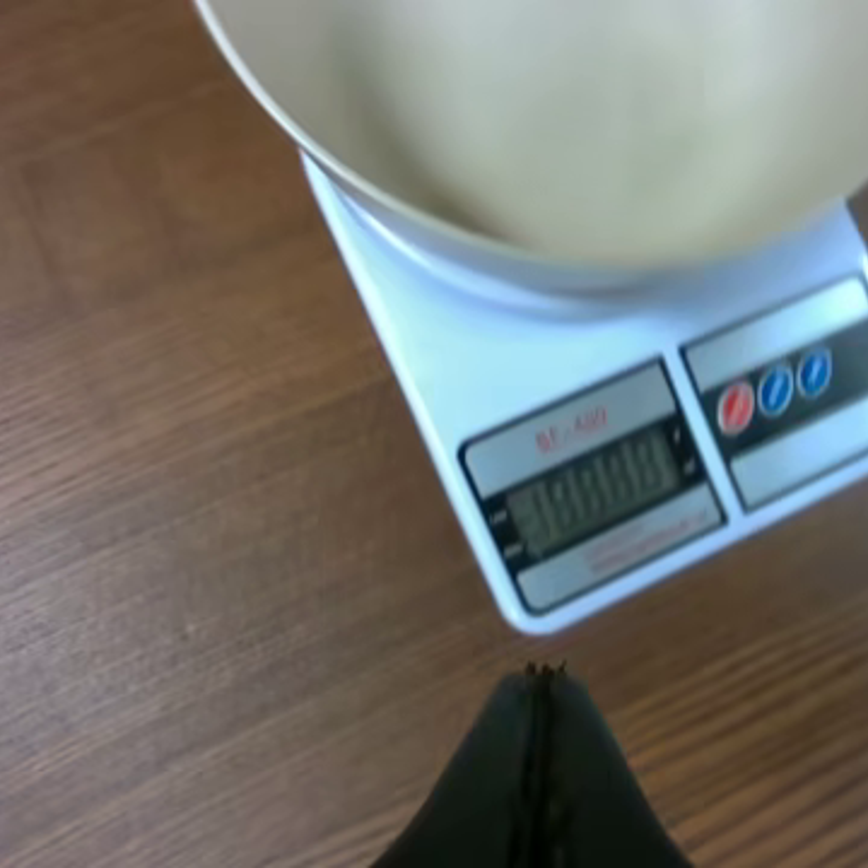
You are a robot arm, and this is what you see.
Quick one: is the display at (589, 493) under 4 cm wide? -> yes
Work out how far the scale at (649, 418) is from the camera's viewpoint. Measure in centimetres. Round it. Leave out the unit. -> 23
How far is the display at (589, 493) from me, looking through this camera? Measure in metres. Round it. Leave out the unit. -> 0.23
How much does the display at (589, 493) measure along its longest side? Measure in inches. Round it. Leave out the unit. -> 2
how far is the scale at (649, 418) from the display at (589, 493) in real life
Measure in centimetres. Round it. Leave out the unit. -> 3
